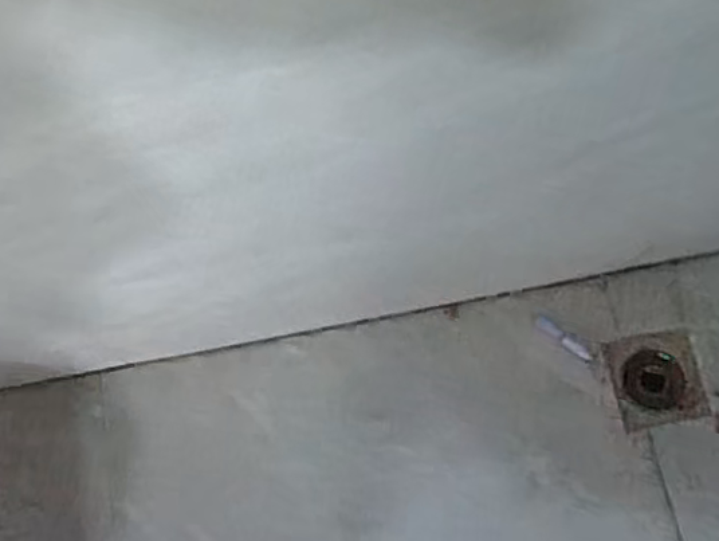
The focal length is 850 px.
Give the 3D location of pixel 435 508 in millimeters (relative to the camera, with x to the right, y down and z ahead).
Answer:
(80, 249, 905)

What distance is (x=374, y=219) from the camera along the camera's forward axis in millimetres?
687

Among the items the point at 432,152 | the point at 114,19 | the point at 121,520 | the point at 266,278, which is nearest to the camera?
the point at 114,19

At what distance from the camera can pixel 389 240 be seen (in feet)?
2.444

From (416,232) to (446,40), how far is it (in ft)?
1.029

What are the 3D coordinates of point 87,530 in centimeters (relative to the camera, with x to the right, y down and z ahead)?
(-29.0, 27.7, 92.1)

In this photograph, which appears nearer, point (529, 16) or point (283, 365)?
point (529, 16)

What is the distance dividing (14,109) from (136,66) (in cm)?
7.0

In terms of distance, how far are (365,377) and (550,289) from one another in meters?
0.236

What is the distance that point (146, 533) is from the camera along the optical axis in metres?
0.919

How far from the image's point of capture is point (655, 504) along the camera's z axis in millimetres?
910

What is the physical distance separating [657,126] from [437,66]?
0.230m

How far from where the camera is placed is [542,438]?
0.933 metres

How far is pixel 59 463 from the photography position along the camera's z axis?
94.1cm

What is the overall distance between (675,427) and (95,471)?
2.079 ft

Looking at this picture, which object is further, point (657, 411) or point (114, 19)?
point (657, 411)

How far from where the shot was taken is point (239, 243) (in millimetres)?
671

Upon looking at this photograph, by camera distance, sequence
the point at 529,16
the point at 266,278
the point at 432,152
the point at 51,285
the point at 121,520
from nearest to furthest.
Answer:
the point at 529,16
the point at 432,152
the point at 51,285
the point at 266,278
the point at 121,520

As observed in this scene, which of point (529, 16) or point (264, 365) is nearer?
point (529, 16)

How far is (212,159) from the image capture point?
517 mm

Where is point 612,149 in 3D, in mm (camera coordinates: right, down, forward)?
(191, -91, 641)

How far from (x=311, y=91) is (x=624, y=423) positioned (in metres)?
0.630

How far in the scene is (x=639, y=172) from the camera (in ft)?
2.296
